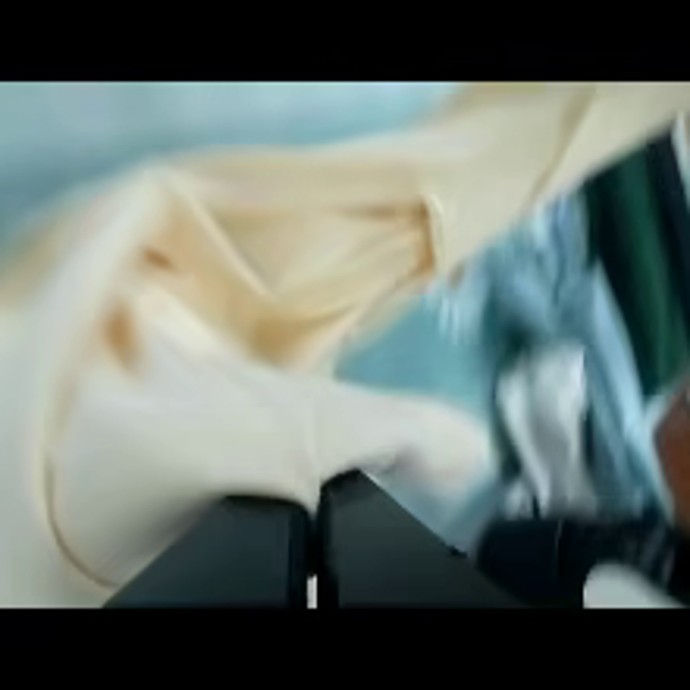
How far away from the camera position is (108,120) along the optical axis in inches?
18.02

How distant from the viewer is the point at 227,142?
51.1cm

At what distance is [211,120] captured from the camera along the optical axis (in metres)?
0.511

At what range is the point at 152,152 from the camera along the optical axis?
0.474 m

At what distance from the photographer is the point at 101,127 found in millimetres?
453
